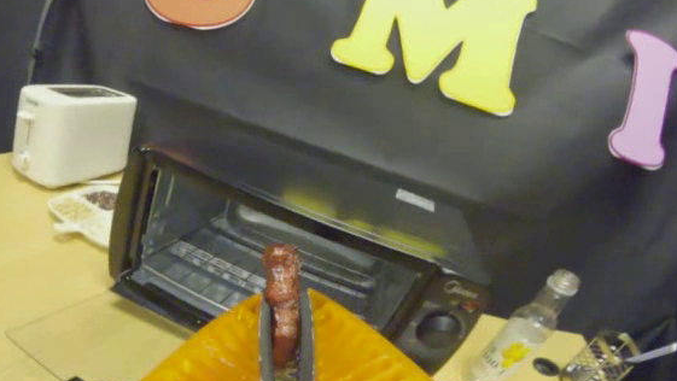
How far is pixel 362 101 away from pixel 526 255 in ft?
1.60

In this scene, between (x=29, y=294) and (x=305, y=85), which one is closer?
(x=29, y=294)

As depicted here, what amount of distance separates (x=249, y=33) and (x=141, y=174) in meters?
0.48

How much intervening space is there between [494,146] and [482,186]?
0.09 metres

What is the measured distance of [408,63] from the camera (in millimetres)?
668

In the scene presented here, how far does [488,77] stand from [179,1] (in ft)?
2.10

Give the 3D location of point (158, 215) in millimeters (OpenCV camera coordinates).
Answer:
(-190, 34, 382)

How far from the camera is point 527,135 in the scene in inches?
26.36

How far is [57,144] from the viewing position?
1.620 ft

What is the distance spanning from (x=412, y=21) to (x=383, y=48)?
3.31 inches

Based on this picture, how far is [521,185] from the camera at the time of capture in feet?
2.27

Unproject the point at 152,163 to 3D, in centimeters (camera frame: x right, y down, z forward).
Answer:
(-17.4, -2.6, 33.3)

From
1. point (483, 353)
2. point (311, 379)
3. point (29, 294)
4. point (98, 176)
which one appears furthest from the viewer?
point (98, 176)

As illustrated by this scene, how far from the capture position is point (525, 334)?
0.41m

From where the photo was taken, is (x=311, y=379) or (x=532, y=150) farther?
(x=532, y=150)

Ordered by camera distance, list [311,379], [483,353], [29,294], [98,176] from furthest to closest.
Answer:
[98,176] → [483,353] → [29,294] → [311,379]

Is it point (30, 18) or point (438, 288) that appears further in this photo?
point (30, 18)

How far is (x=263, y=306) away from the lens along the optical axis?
0.13 meters

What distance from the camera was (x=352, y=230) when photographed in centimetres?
32.1

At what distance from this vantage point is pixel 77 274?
0.38m

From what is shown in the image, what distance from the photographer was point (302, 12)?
2.168 feet

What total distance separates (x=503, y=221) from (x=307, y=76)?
49.6 cm

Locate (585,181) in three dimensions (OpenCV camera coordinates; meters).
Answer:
(0.508, -0.002, 0.675)
